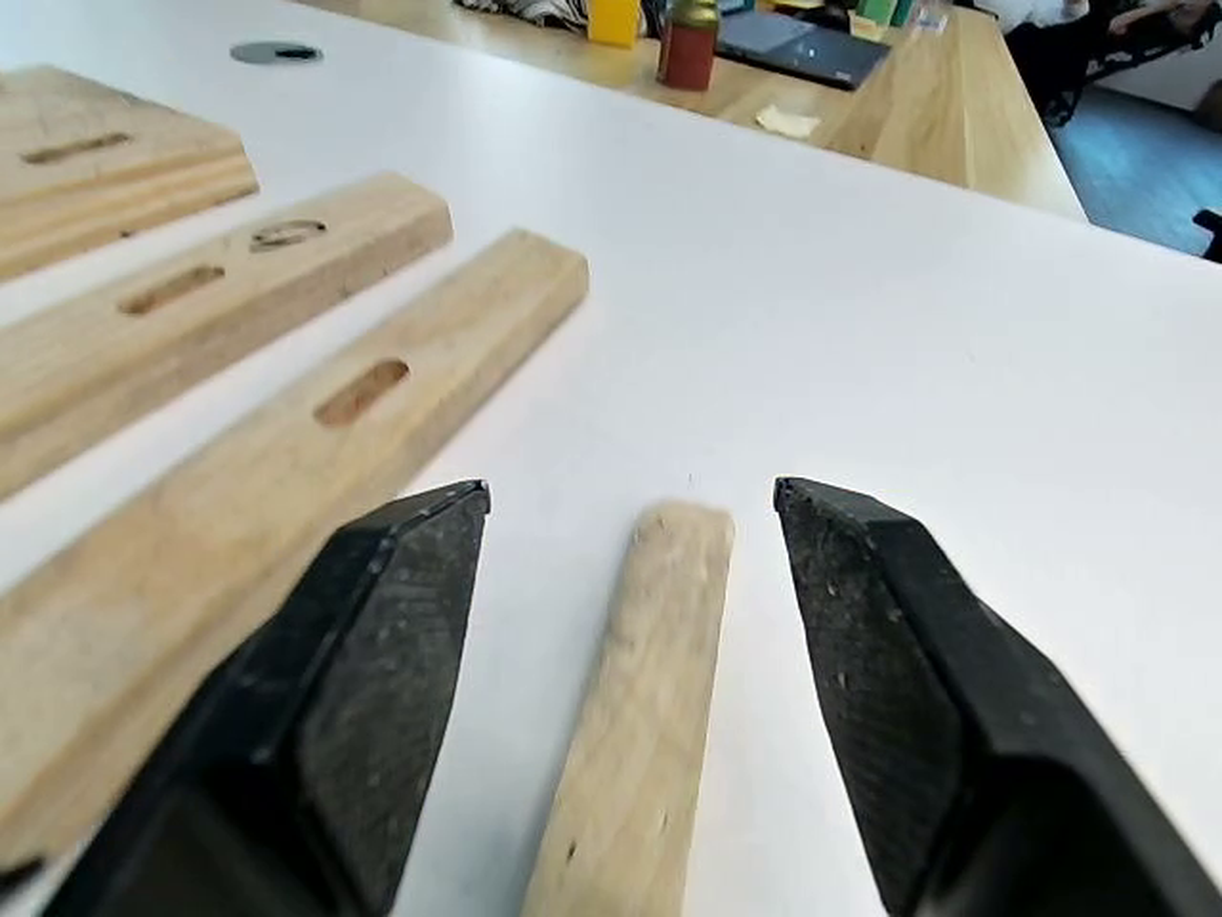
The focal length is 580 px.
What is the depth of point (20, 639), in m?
0.10
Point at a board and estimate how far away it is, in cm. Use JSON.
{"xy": [617, 839], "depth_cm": 10.3}
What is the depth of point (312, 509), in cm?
13.3
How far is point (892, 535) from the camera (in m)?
0.07
